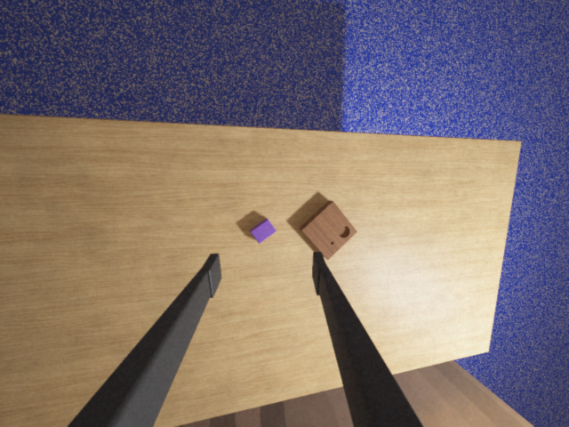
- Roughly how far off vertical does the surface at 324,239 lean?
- 90°
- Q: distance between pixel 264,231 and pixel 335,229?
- 140 millimetres
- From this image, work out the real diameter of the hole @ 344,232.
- 25 millimetres
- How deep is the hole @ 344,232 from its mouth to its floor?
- 7 millimetres
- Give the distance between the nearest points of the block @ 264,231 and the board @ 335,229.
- 47 millimetres
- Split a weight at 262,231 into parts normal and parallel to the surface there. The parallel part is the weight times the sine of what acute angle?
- 0°
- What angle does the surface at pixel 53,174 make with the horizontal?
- 0°
